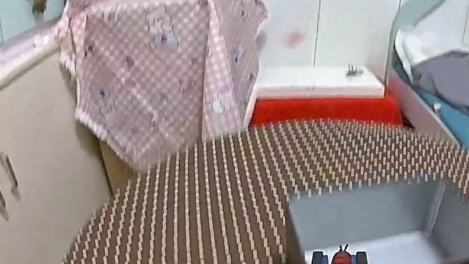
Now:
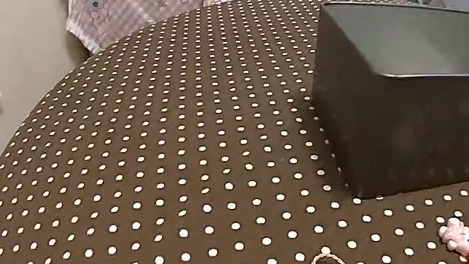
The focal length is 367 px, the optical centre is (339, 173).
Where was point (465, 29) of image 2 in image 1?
[409, 194]
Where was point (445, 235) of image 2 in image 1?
out of view
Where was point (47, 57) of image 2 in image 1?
[59, 145]
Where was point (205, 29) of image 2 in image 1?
[203, 175]
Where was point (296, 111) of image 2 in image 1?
out of view
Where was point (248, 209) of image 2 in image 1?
out of view
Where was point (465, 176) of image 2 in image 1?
out of view
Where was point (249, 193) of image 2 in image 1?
out of view
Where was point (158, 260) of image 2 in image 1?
out of view
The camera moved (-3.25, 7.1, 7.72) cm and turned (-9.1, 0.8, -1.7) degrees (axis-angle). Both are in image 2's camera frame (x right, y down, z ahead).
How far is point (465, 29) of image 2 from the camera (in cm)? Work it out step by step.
In image 1: (409, 194)
Lens distortion: too large to triangulate
Depth by eye ≈ 23.2 cm
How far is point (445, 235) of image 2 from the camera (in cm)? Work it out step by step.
In image 1: out of view, so can't triangulate
Depth by eye ≈ 16.1 cm
